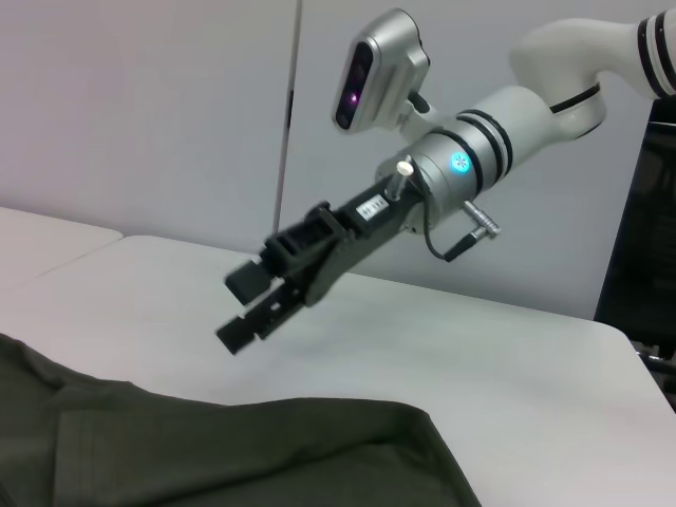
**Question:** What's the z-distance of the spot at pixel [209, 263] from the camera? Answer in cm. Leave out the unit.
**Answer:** 74.0

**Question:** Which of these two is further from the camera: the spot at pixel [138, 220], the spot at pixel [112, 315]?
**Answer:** spot at pixel [138, 220]

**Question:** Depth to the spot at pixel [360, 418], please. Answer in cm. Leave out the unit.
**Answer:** 42.5

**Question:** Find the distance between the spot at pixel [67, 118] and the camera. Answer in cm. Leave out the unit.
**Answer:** 78.9

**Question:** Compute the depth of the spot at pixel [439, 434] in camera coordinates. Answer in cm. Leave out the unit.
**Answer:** 45.7

